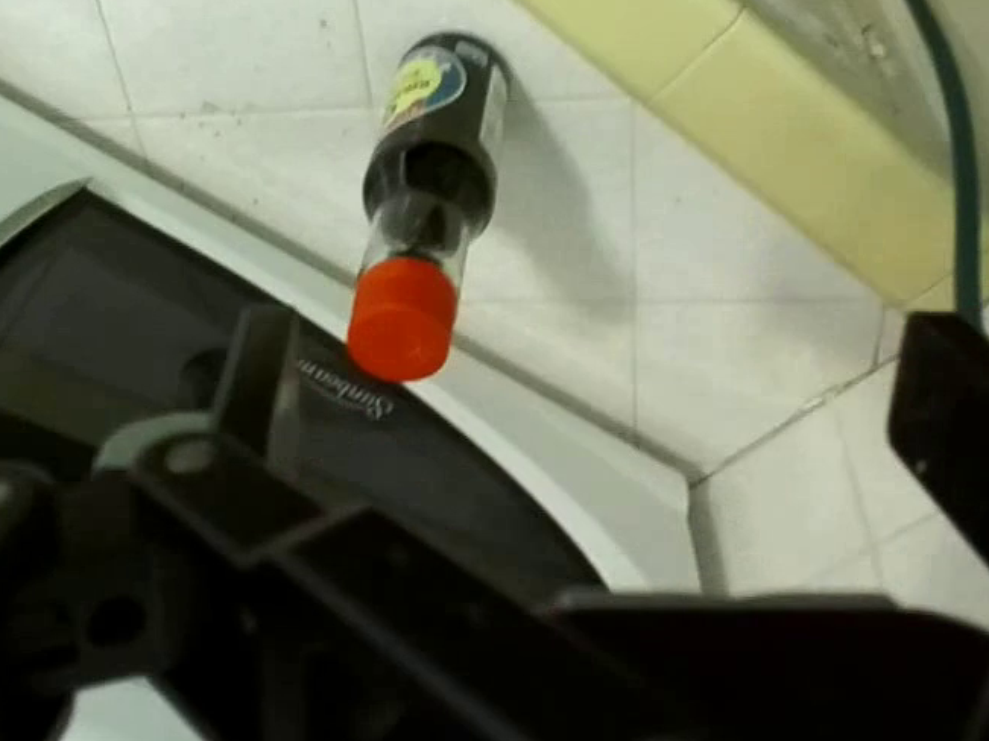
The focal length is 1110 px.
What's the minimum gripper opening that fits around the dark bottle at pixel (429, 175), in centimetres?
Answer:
About 4.3cm.
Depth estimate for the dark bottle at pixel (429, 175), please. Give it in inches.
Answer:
About 14.9in.
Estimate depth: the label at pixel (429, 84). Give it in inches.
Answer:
About 16.5in.
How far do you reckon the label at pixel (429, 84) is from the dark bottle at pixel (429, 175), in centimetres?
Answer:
About 5.3cm.
